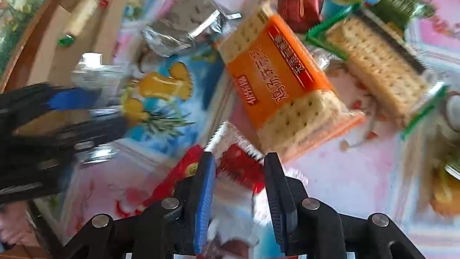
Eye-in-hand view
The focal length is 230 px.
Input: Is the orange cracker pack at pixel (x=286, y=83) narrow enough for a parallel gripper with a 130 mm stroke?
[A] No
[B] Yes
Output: B
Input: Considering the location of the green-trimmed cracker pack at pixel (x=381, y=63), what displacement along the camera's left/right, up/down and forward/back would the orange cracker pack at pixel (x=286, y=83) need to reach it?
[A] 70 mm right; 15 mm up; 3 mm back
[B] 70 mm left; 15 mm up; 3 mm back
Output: A
